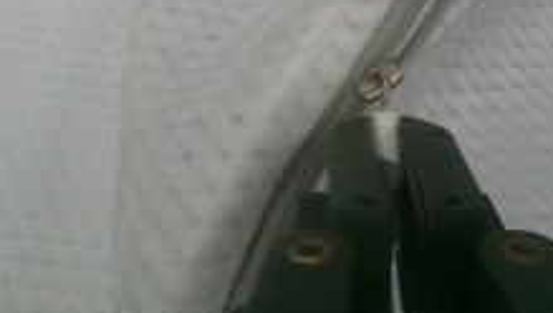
sensor-to-spot at pixel 428,74 distance: 15 cm
3D distance between the spot at pixel 453,8 and the spot at pixel 281,218: 8 cm
farther from camera (the spot at pixel 465,137 vs the spot at pixel 506,268): the spot at pixel 465,137
range to the spot at pixel 281,218: 13 cm
depth at the spot at pixel 233,79: 14 cm
